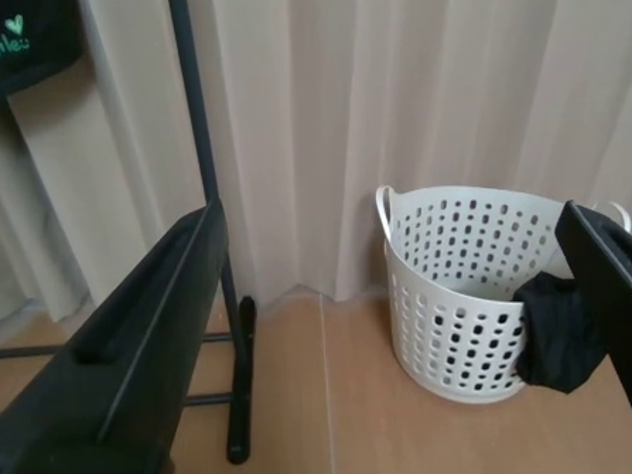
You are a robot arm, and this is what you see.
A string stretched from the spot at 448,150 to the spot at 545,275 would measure 0.324 m.
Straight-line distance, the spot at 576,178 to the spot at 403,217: 0.397 m.
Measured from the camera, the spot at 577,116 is 0.898 m away.
